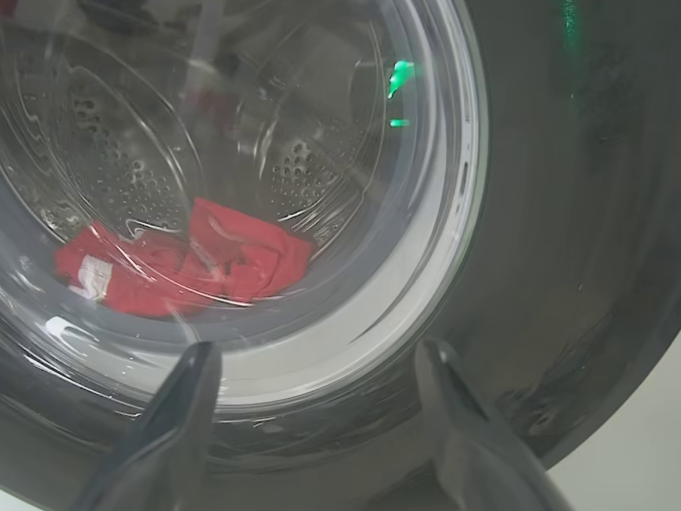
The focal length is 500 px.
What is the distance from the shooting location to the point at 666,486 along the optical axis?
28.78 inches

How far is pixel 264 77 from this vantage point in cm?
31.9

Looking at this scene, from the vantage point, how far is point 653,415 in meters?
0.878

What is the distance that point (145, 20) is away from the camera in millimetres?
293

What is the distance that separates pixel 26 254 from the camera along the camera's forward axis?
31.5 centimetres

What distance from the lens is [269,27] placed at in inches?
11.61
